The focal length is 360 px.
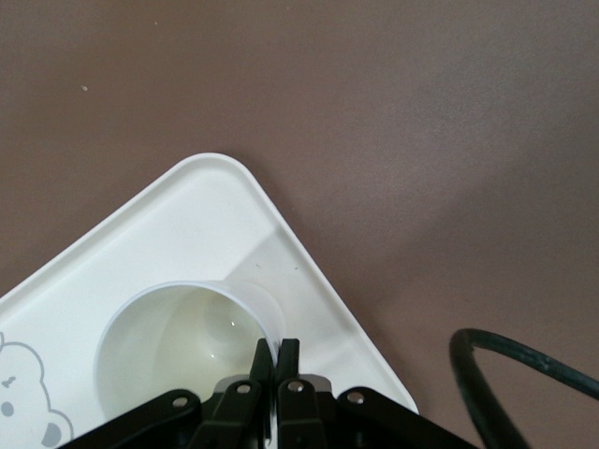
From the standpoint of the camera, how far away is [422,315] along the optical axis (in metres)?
0.216

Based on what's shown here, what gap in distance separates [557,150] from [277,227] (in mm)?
173

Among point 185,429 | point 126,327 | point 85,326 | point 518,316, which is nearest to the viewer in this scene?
point 185,429

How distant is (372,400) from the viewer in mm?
107

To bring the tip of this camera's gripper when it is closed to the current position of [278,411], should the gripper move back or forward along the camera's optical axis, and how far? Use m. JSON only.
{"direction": "back", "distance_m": 0.060}

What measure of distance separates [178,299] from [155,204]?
0.210 feet

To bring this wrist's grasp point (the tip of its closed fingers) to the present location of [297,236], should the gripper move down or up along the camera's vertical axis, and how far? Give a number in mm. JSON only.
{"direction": "up", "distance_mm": 53}

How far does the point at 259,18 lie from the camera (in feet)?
0.762

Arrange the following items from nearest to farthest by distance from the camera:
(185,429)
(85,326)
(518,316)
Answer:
(185,429)
(518,316)
(85,326)

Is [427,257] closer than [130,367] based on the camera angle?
No

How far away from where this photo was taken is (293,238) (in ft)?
0.704

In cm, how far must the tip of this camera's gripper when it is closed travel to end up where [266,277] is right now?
6.6

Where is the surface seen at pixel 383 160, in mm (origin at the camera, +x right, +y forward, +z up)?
(50, 222, 40)

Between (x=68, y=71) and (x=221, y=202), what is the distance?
14.0 centimetres

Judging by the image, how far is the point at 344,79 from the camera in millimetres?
226

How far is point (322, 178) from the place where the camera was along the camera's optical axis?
225 millimetres

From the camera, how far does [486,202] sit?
21.6cm

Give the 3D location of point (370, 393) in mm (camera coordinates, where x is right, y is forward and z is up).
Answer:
(21, 110, -51)

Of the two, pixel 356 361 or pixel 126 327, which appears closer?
pixel 126 327

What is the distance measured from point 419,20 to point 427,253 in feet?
0.475

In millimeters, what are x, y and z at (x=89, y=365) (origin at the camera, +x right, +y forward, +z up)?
(-137, 231, -90)

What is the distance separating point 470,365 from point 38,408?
0.271 m

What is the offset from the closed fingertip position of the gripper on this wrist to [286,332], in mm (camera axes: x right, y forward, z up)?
(2, 57, -5)

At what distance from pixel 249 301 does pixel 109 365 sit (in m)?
0.070

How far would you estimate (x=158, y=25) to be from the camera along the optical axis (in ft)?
0.780

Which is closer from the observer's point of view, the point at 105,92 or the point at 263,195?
the point at 263,195

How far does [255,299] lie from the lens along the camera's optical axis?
0.677 ft
